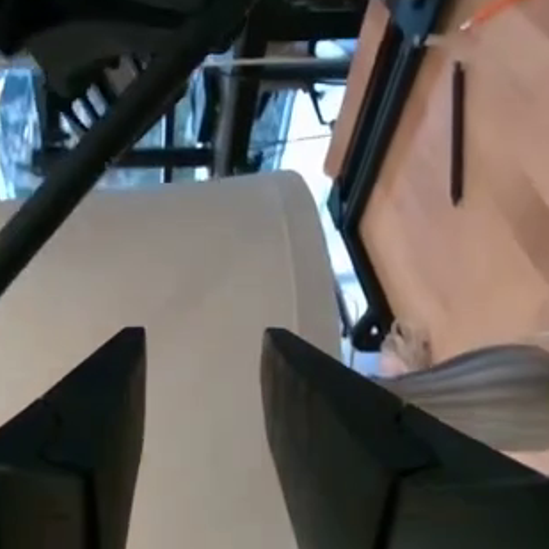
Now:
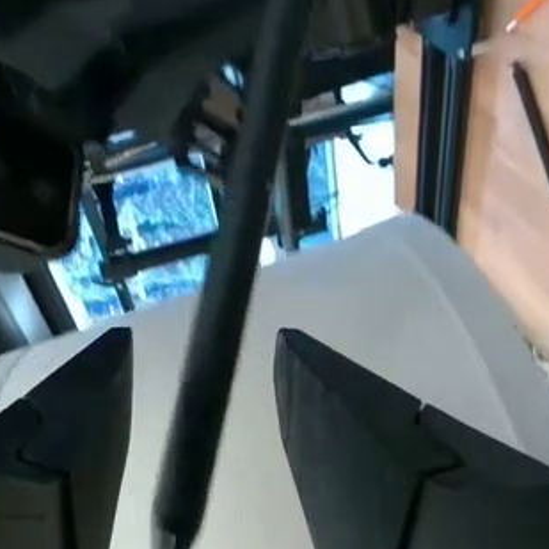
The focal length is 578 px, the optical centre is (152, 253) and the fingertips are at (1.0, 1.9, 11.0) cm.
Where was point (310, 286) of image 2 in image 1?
[178, 219]
